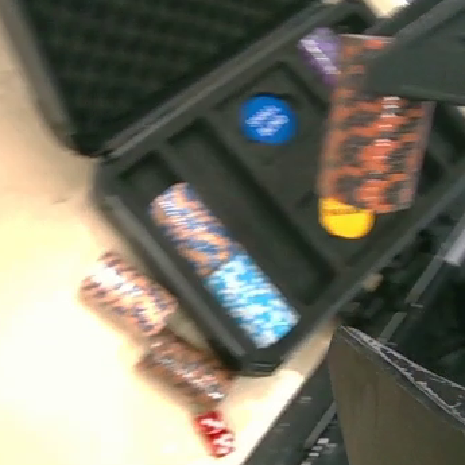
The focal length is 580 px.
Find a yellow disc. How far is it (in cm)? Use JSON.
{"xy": [349, 223], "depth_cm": 51.1}
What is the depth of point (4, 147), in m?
0.488
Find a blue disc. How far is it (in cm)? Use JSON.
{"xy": [266, 112], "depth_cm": 52.1}
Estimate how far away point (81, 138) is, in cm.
44.1
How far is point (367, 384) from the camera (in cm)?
11.7
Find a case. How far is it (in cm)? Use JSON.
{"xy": [158, 8], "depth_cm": 45.6}
